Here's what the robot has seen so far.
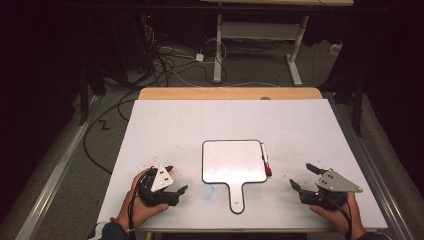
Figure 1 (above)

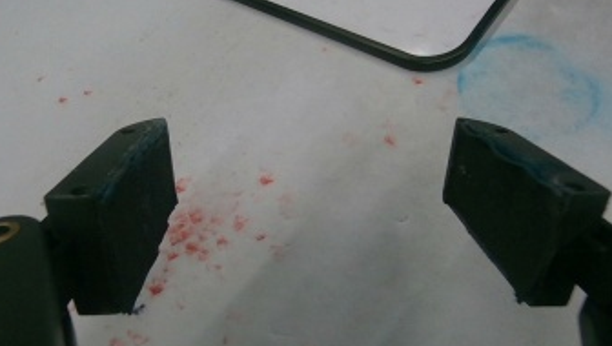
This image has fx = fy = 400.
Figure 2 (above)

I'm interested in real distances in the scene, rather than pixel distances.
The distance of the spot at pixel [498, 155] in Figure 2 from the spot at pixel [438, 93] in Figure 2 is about 7cm.
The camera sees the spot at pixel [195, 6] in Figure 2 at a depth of 20cm.
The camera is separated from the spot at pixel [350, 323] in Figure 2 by 11cm.
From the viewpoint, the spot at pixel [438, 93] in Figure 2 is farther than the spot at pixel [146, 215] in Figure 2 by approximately 6cm.
